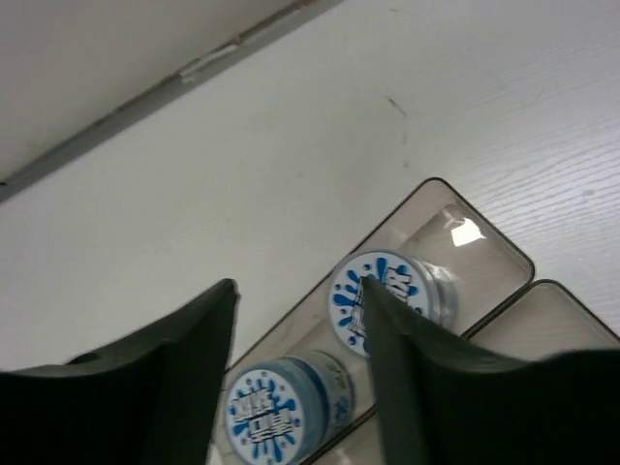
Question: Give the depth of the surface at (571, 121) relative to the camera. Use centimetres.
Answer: 24.4 centimetres or so.

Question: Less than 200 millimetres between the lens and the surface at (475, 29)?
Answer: Nope

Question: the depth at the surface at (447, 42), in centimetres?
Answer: About 29.5 centimetres.

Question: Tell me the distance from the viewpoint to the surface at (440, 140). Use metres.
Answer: Around 0.284 metres.

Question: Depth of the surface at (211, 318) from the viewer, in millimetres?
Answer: 113 millimetres, roughly.

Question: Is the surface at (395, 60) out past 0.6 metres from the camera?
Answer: Nope

